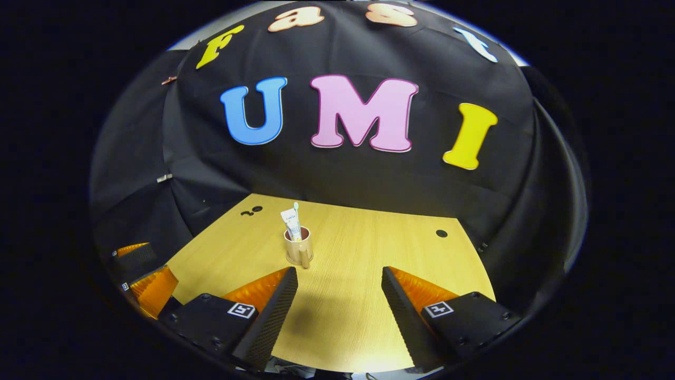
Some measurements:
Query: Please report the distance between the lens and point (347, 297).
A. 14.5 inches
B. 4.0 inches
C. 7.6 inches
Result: A.
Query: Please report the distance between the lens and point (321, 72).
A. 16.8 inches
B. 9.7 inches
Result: A.
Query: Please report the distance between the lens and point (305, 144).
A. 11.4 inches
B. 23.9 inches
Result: B.
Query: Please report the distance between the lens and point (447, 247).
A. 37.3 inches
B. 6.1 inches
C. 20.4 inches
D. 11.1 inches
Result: C.
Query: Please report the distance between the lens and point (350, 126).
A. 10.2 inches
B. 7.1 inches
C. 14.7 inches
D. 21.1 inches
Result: D.
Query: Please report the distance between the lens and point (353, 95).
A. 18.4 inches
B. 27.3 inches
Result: A.
